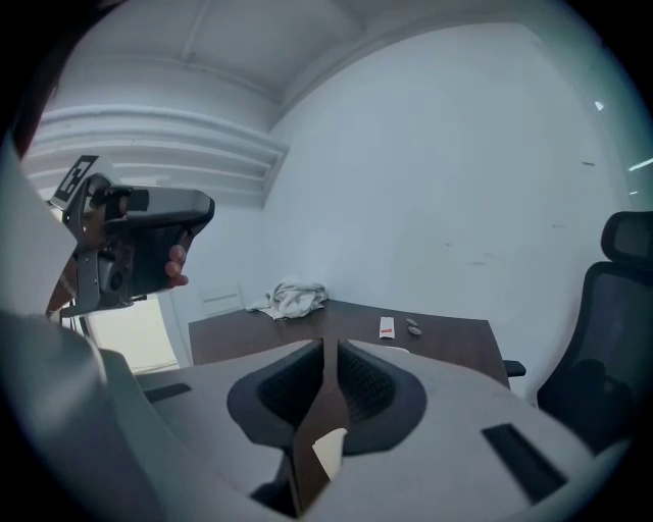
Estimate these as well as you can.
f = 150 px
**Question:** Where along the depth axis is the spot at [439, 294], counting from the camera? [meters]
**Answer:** 0.64 metres.

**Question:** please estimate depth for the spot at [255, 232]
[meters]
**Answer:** 1.77 metres.

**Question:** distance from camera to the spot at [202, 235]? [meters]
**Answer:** 1.30 metres.

